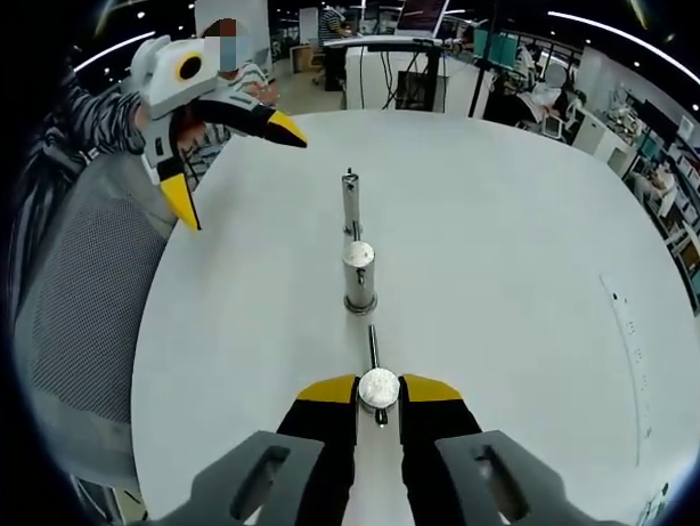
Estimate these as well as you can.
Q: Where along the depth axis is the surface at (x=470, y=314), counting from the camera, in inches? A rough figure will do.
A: Around 7 in
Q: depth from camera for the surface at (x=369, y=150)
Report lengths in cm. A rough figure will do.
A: Around 34 cm
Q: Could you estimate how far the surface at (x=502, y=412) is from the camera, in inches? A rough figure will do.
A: Around 5 in
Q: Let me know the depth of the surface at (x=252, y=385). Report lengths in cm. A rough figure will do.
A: Around 16 cm
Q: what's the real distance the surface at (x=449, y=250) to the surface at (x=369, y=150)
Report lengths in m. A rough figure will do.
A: Around 0.21 m
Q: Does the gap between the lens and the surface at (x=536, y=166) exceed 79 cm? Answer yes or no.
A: No
